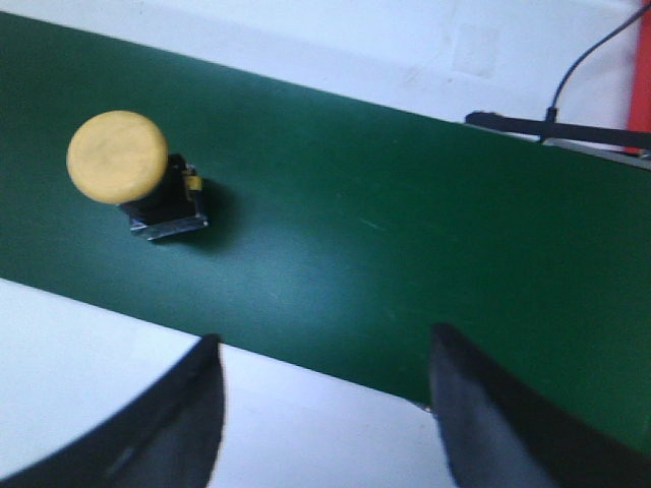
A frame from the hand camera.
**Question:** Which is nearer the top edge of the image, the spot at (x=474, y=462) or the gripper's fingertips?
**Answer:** the gripper's fingertips

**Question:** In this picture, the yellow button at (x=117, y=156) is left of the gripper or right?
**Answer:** left

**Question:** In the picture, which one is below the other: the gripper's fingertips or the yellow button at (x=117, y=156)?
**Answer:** the gripper's fingertips

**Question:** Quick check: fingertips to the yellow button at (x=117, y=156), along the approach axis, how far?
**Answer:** about 9.1 centimetres

